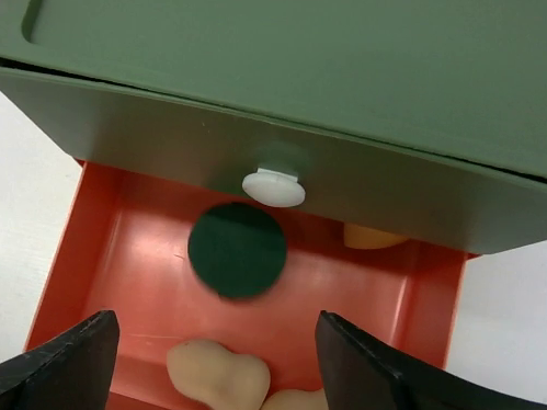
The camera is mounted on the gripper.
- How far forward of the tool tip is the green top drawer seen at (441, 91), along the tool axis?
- 0.031 meters
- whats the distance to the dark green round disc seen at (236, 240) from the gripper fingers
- 0.101 meters
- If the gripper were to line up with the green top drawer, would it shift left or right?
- right
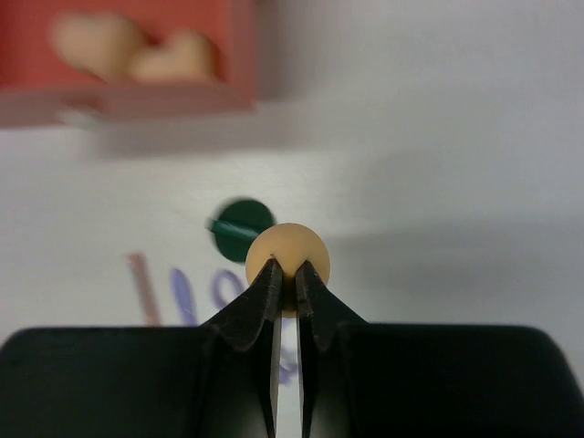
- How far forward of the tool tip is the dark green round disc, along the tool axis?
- 0.105 meters
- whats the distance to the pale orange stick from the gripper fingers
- 0.201 meters
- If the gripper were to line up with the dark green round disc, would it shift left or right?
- left
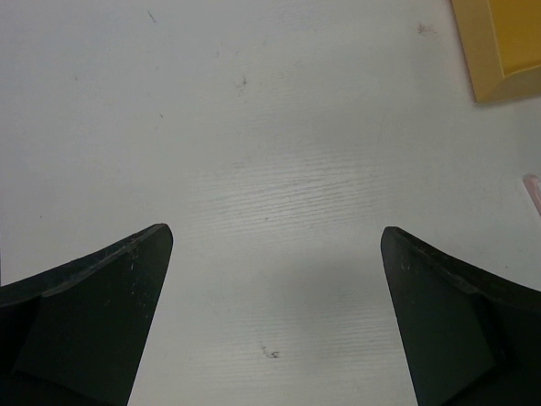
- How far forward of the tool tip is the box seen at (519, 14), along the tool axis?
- 0.281 meters
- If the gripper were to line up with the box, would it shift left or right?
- right
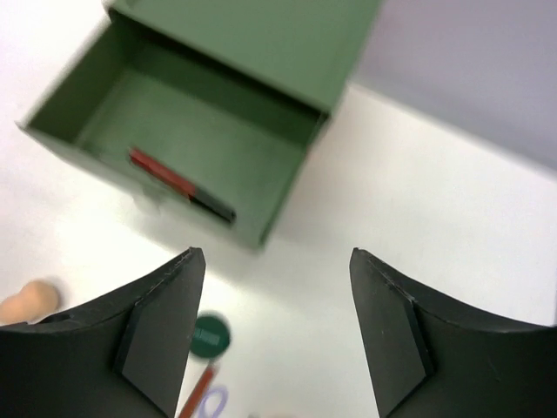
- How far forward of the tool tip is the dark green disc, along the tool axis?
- 0.065 meters
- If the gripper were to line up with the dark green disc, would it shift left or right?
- left
